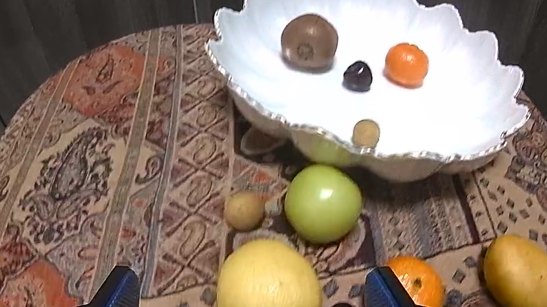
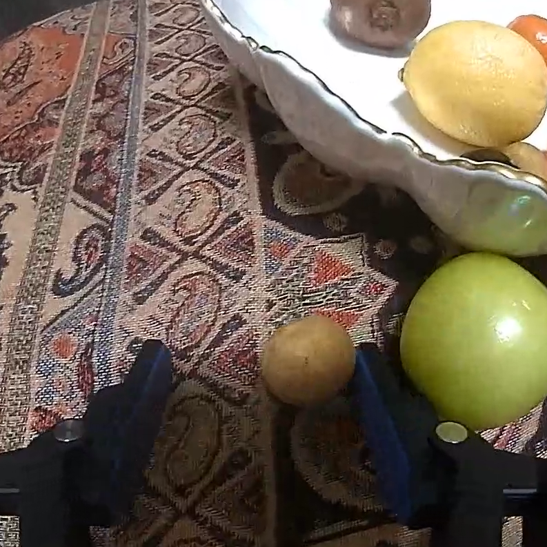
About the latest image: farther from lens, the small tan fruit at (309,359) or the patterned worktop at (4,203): The patterned worktop
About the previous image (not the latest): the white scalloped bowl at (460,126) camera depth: 284 mm
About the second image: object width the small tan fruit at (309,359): 26 mm
